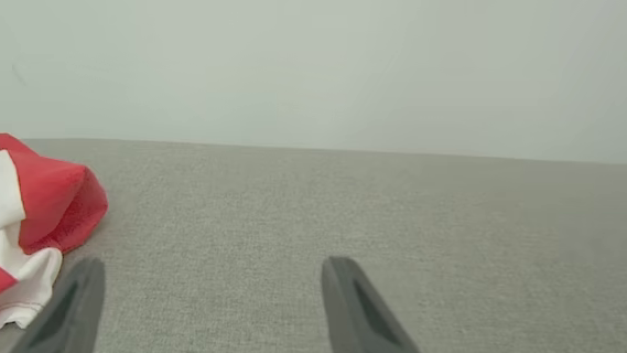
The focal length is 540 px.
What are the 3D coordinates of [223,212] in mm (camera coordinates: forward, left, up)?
(358, 61, -24)

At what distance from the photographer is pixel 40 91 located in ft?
2.069

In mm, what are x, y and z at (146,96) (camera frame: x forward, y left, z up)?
(642, 203, 98)

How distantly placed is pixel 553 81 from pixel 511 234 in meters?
0.368

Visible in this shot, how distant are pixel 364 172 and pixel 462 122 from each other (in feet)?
0.917

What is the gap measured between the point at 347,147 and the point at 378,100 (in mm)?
64

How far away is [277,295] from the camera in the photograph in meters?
0.280

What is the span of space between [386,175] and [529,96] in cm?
31.2

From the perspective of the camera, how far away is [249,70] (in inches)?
25.31

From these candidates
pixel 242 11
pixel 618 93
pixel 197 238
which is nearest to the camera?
pixel 197 238

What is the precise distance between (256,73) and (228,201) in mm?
305

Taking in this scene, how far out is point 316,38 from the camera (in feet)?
2.086

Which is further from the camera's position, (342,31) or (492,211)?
(342,31)

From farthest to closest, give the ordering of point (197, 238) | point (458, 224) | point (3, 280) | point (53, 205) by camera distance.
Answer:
point (458, 224), point (197, 238), point (53, 205), point (3, 280)

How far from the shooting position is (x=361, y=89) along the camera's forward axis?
66.0 centimetres

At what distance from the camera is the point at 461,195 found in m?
0.411

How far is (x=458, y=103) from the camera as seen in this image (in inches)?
26.56

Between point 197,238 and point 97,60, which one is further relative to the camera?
point 97,60

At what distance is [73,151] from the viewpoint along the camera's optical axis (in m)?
0.463

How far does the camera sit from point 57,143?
49.7cm

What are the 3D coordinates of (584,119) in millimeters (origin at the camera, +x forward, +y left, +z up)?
(691, -305, 61)

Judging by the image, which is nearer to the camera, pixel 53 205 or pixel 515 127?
pixel 53 205

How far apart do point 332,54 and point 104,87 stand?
27.2cm
